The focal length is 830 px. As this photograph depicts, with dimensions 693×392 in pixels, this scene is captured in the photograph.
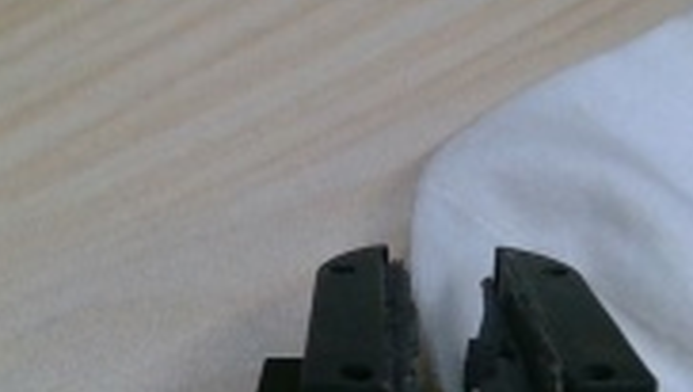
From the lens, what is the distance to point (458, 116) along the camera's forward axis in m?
0.140

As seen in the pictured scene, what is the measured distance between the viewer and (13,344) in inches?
4.50

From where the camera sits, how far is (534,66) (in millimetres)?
146

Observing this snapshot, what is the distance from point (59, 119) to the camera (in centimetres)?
13.3

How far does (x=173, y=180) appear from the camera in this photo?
0.129 m

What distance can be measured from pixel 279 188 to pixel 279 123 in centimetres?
1.2

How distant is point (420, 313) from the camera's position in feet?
0.330

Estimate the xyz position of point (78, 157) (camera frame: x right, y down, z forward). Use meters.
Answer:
(-0.041, -0.006, 0.130)

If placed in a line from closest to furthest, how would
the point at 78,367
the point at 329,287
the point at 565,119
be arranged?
the point at 329,287 < the point at 78,367 < the point at 565,119

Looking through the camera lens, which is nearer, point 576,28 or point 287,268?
point 287,268

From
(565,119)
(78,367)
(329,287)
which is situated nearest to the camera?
(329,287)

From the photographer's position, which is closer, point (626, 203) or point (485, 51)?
point (626, 203)

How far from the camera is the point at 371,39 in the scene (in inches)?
5.77

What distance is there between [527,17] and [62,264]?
9.0cm

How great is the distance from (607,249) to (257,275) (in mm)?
50

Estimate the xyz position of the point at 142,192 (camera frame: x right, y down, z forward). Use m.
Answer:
(-0.031, 0.000, 0.128)

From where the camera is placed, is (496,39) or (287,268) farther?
(496,39)

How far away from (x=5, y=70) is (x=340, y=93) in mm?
54

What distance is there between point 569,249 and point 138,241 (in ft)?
0.204

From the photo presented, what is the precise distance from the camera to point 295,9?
0.149m

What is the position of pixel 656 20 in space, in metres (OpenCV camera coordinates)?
(0.057, -0.032, 0.154)

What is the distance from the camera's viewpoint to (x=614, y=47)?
0.149m

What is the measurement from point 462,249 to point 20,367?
6.2 cm
